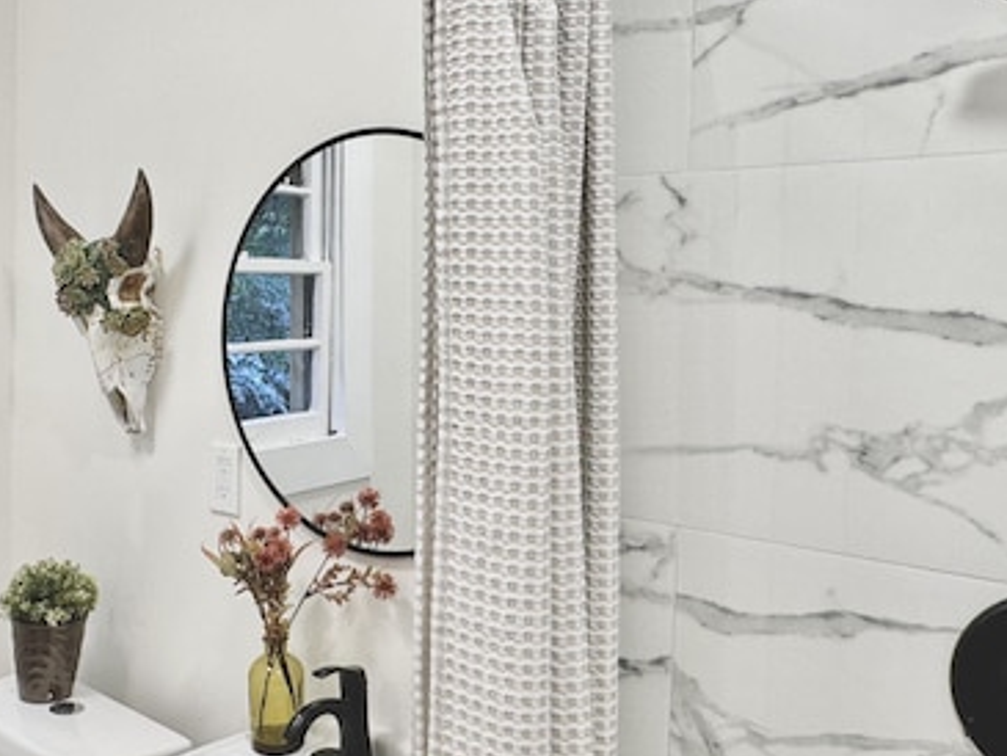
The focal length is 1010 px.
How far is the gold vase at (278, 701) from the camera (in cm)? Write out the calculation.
Endpoints: (271, 647), (271, 755)
Physical size ≈ 15.9 cm
Size in the image = 755 − 647 = 108 px
Depth = focal length × physical size / size in the image = 1010 × 15.9 / 108 = 148.7 cm
